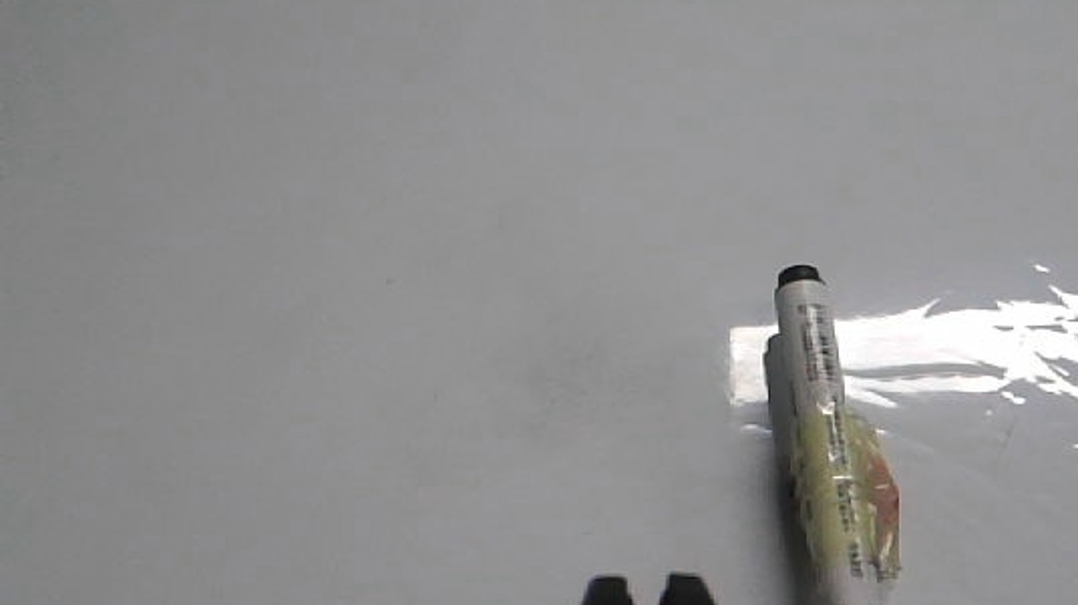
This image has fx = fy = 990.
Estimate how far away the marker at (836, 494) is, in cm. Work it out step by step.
Real size ≈ 2.9 cm
Endpoints: (795, 508), (891, 477)
Size in the image = √((891 − 795)² + (508 − 477)²) = 101 px
Depth = focal length × real size ÷ size in the image = 990 × 2.9 ÷ 101 = 28.4 cm
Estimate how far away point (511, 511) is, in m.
0.289
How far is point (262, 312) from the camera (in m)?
0.320
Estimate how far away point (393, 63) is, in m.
0.363
